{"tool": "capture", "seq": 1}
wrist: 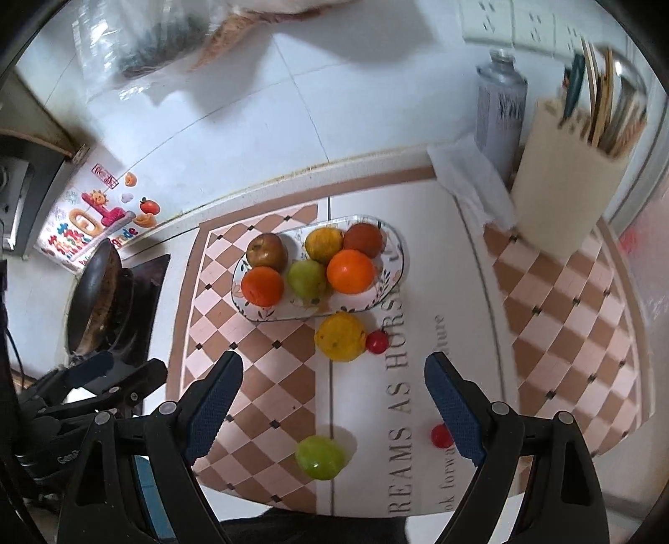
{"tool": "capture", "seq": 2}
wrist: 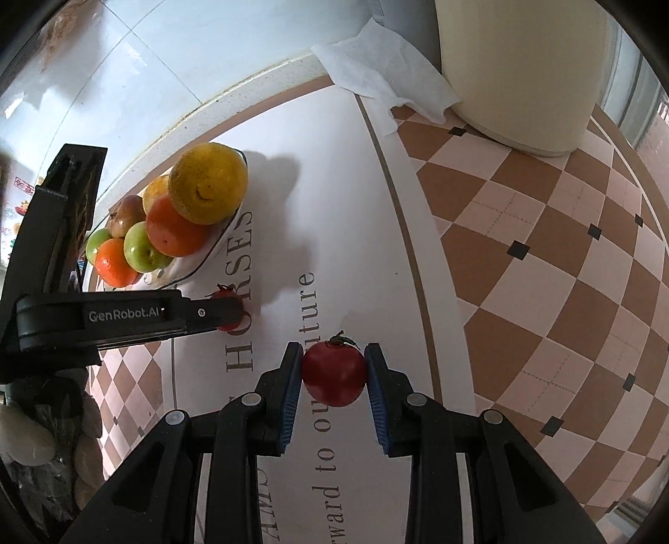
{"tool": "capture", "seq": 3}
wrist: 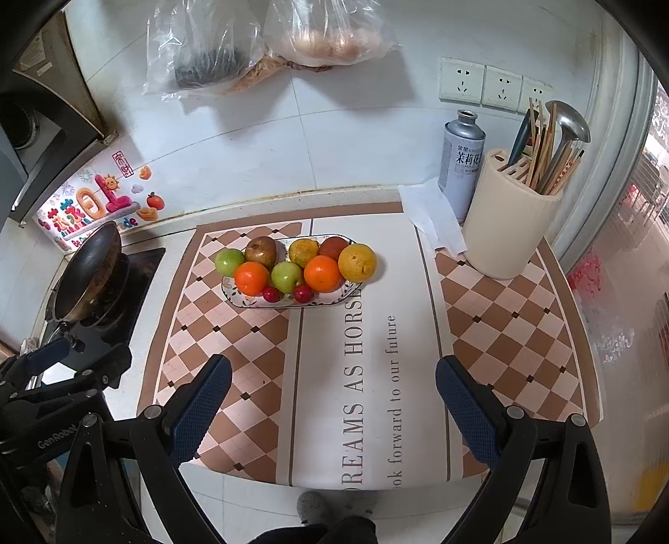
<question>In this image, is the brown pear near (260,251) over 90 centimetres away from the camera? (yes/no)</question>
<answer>No</answer>
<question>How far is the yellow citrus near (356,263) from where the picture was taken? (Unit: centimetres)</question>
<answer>About 38.8 centimetres from the camera.</answer>
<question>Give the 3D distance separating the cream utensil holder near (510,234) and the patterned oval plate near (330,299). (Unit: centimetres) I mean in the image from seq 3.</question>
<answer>About 32.0 centimetres.</answer>
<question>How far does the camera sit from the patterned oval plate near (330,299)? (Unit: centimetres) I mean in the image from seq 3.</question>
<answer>Roughly 43.2 centimetres.</answer>
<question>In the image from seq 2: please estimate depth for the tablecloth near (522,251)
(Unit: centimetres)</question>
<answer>The camera is 13.9 centimetres from the tablecloth near (522,251).</answer>
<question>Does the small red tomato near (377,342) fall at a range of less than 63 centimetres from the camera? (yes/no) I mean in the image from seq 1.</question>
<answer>Yes</answer>
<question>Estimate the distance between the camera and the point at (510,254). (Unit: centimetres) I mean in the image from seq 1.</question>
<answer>32.5 centimetres.</answer>
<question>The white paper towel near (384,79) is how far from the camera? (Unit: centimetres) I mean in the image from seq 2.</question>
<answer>It's 19.8 centimetres away.</answer>
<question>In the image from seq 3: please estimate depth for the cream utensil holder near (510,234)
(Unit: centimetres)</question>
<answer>It's 33.7 centimetres away.</answer>
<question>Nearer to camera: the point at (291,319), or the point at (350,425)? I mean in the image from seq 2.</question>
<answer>The point at (350,425) is closer.</answer>
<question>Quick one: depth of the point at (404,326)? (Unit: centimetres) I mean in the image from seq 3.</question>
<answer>It's about 40.7 centimetres away.</answer>
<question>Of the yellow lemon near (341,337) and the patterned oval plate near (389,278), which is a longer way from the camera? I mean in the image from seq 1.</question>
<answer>I think the patterned oval plate.</answer>
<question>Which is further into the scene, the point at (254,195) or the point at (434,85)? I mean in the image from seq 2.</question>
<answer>The point at (254,195).</answer>
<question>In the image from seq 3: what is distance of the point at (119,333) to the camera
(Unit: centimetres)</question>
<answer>Somewhere near 46.6 centimetres.</answer>
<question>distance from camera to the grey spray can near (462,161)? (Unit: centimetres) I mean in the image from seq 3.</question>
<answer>38.9 centimetres, roughly.</answer>
